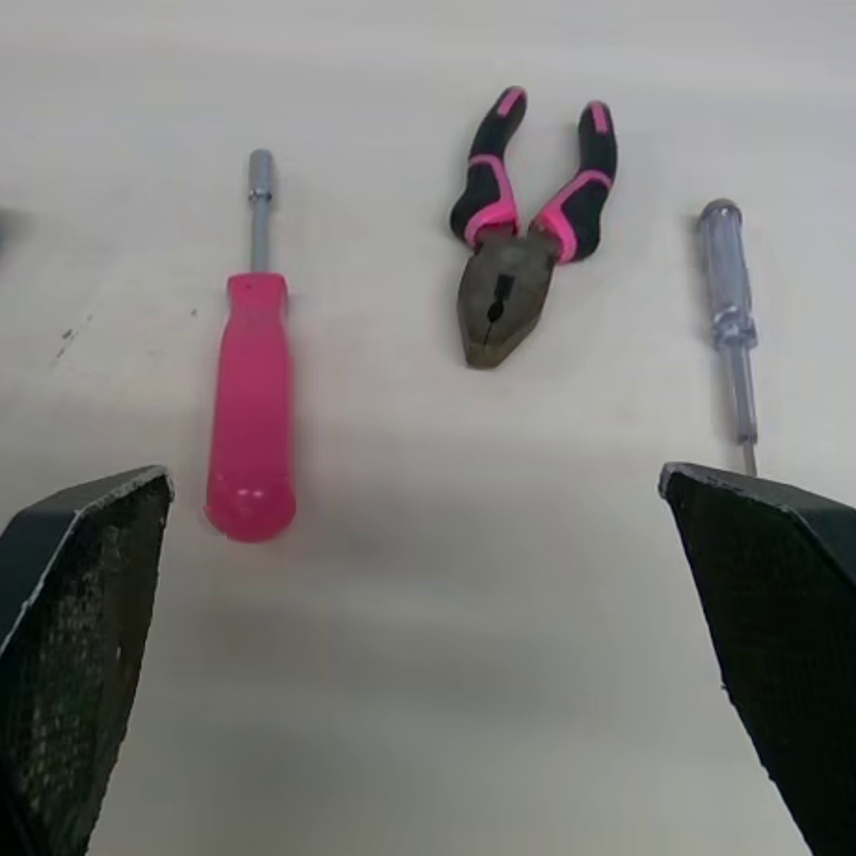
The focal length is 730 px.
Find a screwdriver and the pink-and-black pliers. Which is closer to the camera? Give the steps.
Screwdriver: pixel (721, 227), depth ≈ 24.5 cm
Pink-and-black pliers: pixel (508, 270), depth ≈ 22.1 cm
Comparison: 22.1 < 24.5
Closer to the camera: pink-and-black pliers
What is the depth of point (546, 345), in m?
0.219
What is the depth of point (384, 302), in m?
0.231
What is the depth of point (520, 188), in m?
0.273
